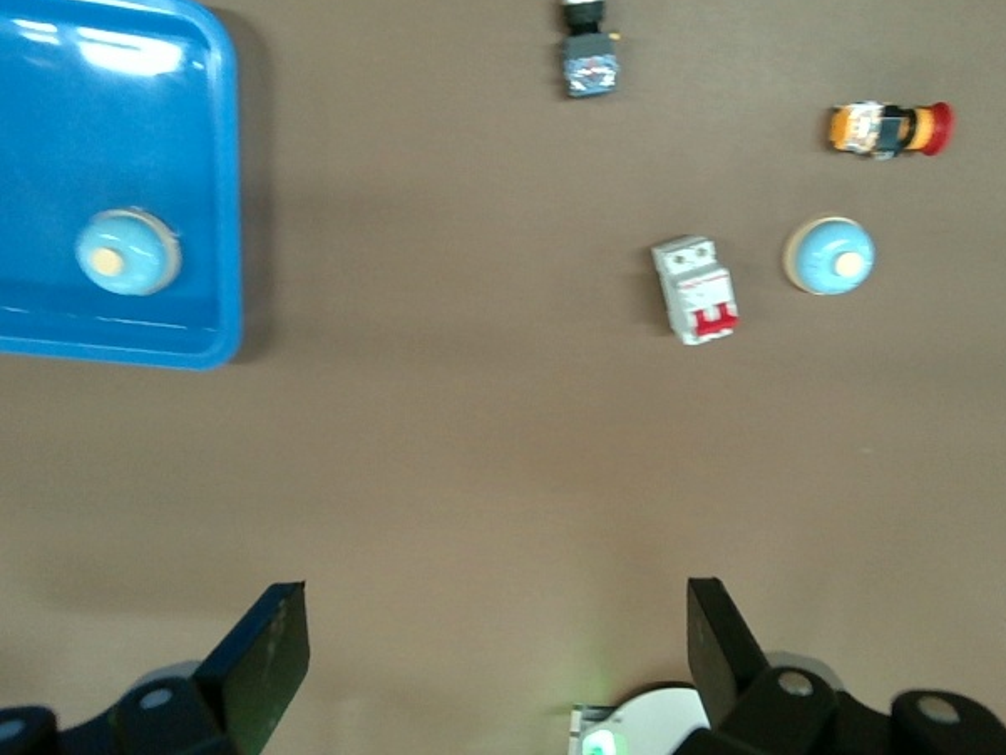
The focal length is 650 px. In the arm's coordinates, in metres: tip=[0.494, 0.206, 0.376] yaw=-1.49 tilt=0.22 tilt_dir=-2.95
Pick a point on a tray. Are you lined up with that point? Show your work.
Tray: at (225, 203)
Going straight down, the gripper lands at: (508, 274)
Offset right in the image ≈ -0.203 m
Offset up in the image ≈ 0.063 m
Image right, in the arm's axes = (cos(yaw), sin(yaw)) = (cos(-1.49), sin(-1.49)) = (0.081, -0.997)
Image up, in the arm's axes = (-sin(yaw), cos(yaw)) = (0.997, 0.081)
Move = offset right × image right + offset up × image up = -0.203 × (0.081, -0.997) + 0.063 × (0.997, 0.081) = (0.046, 0.207) m
Goal = tip + move = (0.494, 0.206) + (0.046, 0.207) = (0.540, 0.413) m
Distance to move = √(0.046² + 0.207²) = 0.212 m
Lined up (within 0.02 m)? 0.212 ≥ 0.02, so no
